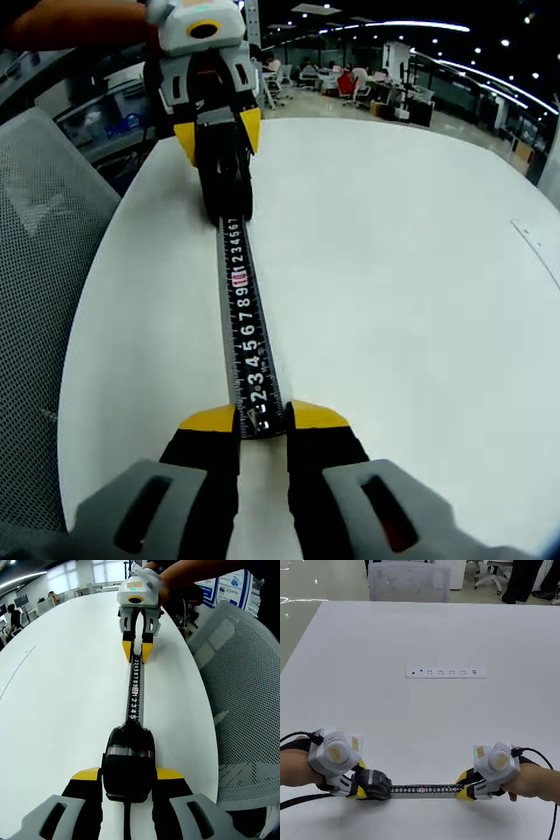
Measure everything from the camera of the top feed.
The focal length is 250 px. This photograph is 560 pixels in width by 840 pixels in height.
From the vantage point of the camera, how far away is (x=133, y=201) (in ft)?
0.893

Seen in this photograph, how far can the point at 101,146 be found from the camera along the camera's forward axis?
0.768m

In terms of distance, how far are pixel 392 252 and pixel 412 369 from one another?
0.345 feet

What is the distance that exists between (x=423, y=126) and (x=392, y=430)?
4.953 m

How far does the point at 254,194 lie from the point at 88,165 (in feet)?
0.764

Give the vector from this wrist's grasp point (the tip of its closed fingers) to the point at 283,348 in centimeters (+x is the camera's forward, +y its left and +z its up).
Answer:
(2.3, -0.5, 2.5)

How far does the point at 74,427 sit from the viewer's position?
0.100 metres

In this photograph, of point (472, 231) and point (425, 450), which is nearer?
point (425, 450)

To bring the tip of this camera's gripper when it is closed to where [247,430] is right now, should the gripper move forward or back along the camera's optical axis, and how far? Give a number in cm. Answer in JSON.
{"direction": "back", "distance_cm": 2.3}

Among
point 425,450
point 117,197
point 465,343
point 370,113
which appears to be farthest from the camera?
point 370,113

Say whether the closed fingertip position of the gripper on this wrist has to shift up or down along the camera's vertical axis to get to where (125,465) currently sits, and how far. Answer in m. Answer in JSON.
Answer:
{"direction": "down", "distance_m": 0.042}

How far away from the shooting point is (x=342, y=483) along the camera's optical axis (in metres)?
0.048

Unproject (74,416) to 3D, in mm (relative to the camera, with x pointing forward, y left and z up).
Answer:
(105, 139, -93)

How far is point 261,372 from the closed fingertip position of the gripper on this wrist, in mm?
20

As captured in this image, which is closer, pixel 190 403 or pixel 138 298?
pixel 190 403

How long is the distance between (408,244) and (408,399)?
0.143 m

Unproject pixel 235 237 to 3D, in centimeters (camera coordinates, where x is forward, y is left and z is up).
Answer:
(19.1, 3.5, 3.4)

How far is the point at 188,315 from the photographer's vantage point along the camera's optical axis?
0.528 feet

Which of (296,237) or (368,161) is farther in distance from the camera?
(368,161)

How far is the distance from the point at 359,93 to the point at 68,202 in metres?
5.064

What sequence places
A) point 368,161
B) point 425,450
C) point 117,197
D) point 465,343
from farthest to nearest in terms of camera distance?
point 368,161 > point 117,197 > point 465,343 > point 425,450

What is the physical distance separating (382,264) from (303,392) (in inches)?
4.80

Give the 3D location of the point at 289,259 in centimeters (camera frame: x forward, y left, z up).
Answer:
(19.4, -0.8, 1.6)

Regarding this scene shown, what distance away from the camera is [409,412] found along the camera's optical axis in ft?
0.381

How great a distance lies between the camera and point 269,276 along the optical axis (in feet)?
0.600

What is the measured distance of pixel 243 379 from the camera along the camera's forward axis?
11.8 centimetres

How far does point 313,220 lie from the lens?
0.748ft
